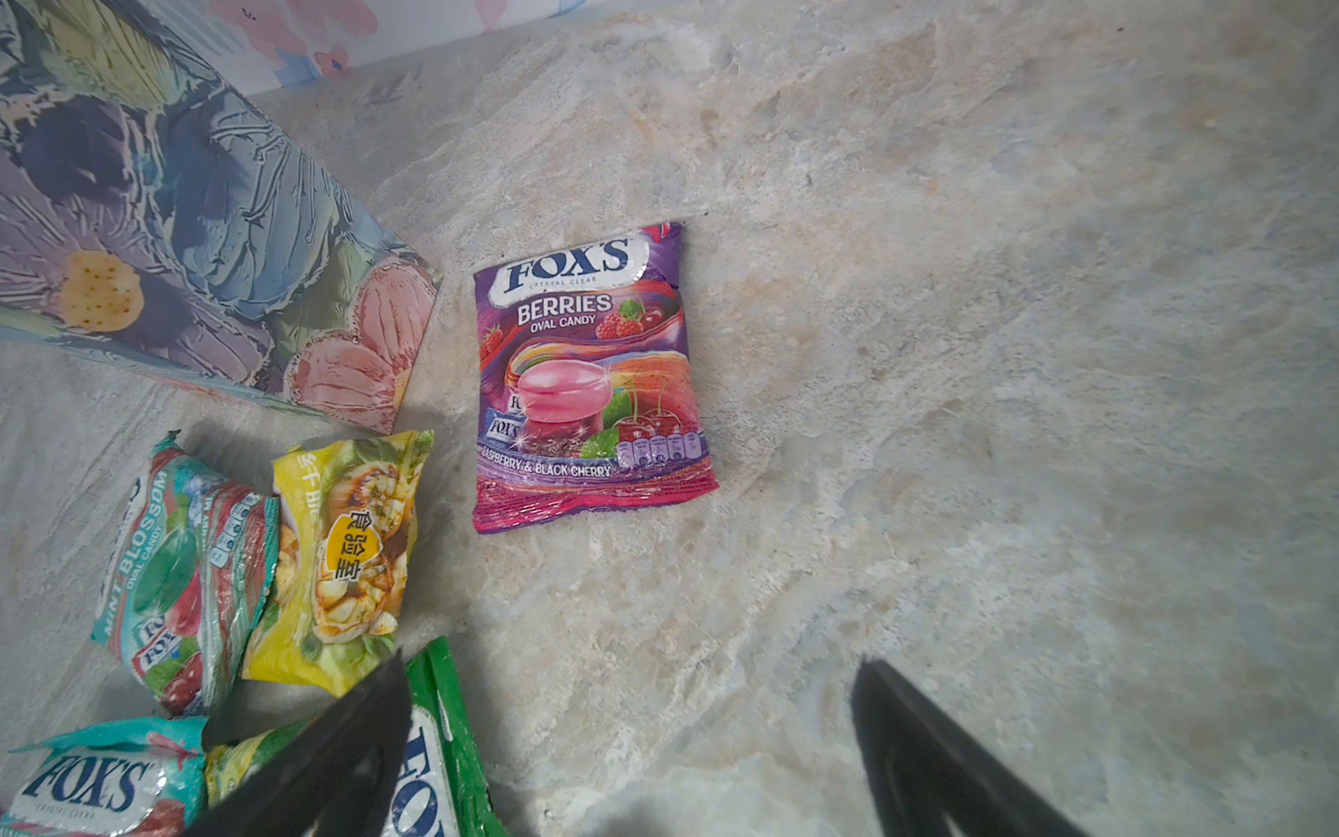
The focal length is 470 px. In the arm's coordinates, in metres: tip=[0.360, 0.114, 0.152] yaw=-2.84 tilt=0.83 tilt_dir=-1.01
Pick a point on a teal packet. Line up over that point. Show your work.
Teal packet: at (118, 780)
Going straight down, the gripper lands at: (708, 631)
Error right in the image ≈ -0.312 m
Error up in the image ≈ -0.071 m
Image right, in the arm's axes = (cos(yaw), sin(yaw)) = (cos(-2.84), sin(-2.84)) = (-0.955, -0.297)
Image up, in the arm's axes = (-sin(yaw), cos(yaw)) = (0.297, -0.955)
Move = error right · image right + error up · image up = -0.312 · (-0.955, -0.297) + (-0.071) · (0.297, -0.955) = (0.277, 0.160) m
New position = tip + move = (0.360, 0.114) + (0.277, 0.160) = (0.637, 0.274) m
Length of the move = √(0.277² + 0.160²) = 0.320 m
Lined up before the move (within 0.02 m)? 0.320 ≥ 0.02, so no
